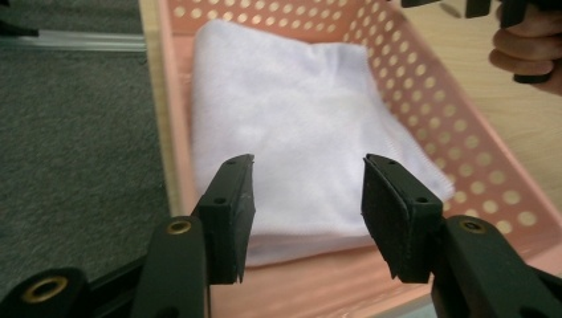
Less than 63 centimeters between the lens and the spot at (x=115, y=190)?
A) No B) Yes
A)
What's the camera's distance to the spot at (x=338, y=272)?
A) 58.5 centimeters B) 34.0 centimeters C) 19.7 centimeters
C)
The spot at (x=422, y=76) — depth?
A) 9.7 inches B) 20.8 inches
A)
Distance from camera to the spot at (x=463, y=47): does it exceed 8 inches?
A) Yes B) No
A)
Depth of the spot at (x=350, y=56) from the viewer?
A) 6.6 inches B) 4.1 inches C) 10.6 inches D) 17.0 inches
C)
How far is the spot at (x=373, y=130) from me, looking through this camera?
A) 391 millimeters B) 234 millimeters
B)
